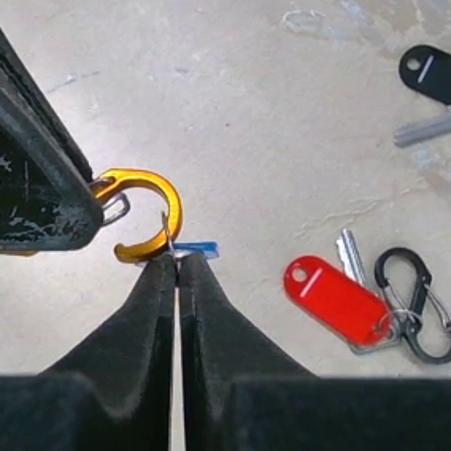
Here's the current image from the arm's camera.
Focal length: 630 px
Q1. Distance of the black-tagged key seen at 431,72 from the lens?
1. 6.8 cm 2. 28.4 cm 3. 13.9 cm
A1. 2

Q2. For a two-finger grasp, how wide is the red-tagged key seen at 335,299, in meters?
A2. 0.021 m.

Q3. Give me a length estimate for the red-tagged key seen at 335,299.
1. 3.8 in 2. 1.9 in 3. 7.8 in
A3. 2

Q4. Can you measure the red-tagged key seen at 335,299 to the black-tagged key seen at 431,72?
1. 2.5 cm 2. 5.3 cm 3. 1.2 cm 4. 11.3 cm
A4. 4

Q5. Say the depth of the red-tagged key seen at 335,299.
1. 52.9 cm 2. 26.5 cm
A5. 2

